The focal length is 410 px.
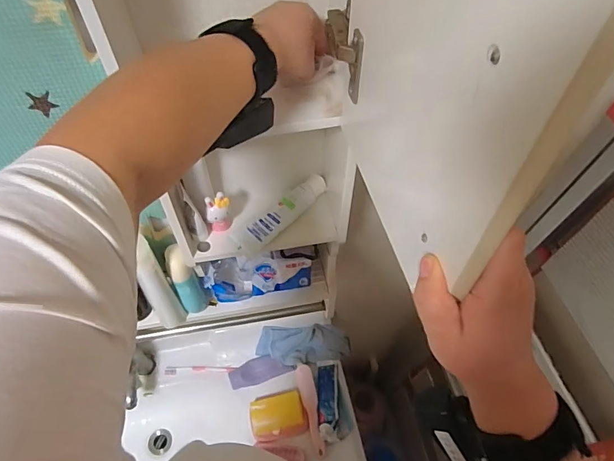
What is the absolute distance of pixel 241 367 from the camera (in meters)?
0.98

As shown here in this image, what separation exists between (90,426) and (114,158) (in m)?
0.13

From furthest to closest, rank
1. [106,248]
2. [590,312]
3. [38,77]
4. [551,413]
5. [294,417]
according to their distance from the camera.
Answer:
[294,417] > [590,312] > [38,77] > [551,413] > [106,248]

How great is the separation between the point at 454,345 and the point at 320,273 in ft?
1.74

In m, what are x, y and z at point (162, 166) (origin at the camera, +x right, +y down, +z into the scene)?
(-0.086, -0.038, 0.235)

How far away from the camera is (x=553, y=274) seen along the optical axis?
604 mm

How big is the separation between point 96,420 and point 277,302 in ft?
2.06

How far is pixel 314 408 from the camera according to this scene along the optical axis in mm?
906

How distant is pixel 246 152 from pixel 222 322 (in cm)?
35.0

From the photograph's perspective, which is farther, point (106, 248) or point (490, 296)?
point (490, 296)

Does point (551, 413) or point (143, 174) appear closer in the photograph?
point (143, 174)

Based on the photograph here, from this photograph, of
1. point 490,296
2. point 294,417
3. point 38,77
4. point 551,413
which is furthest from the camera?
point 294,417

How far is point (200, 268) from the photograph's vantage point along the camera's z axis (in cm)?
67.0

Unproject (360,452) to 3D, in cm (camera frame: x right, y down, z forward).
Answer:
(11.3, 48.1, 87.0)

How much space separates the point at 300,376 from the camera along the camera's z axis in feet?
3.09

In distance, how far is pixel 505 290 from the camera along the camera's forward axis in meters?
0.25

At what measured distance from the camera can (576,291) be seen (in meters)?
0.57

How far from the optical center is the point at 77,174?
18.6cm

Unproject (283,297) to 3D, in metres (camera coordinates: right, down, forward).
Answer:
(-0.047, 0.129, 0.768)

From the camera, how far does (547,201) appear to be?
0.59 m

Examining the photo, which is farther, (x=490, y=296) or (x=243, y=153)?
(x=243, y=153)

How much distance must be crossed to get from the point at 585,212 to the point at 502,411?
0.37 m

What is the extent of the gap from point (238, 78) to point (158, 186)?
106 mm
